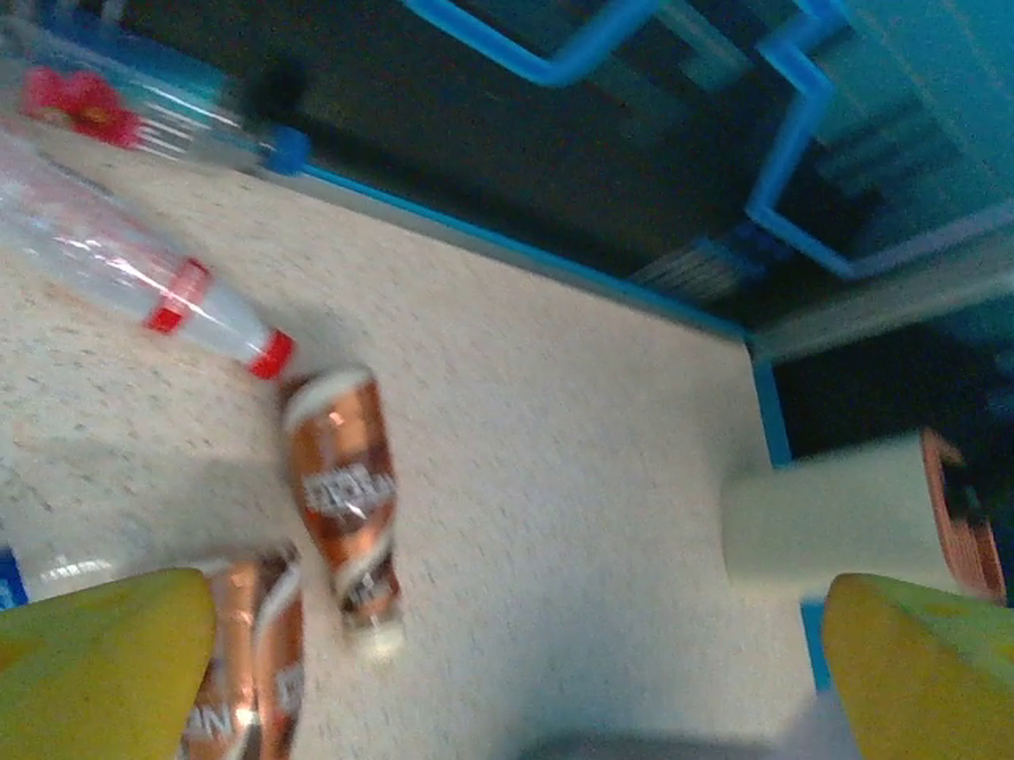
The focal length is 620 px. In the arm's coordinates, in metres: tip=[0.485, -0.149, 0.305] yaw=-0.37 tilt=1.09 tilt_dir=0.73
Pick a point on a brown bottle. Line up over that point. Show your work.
Brown bottle: at (341, 507)
Where the gripper would land: (122, 640)
Error right in the picture ≈ 0.080 m
Error up in the picture ≈ 0.068 m
Picture right, in the arm's axes = (cos(yaw), sin(yaw)) = (cos(-0.37), sin(-0.37)) = (0.932, -0.362)
Picture up, in the arm's axes = (-sin(yaw), cos(yaw)) = (0.362, 0.932)
Move = error right × picture right + error up × picture up = 0.080 × (0.932, -0.362) + 0.068 × (0.362, 0.932) = (0.099, 0.034) m
Target = tip + move = (0.485, -0.149) + (0.099, 0.034) = (0.584, -0.115) m
Distance to move = √(0.099² + 0.034²) = 0.105 m
Lined up before moving (within 0.02 m)? 0.105 ≥ 0.02, so no
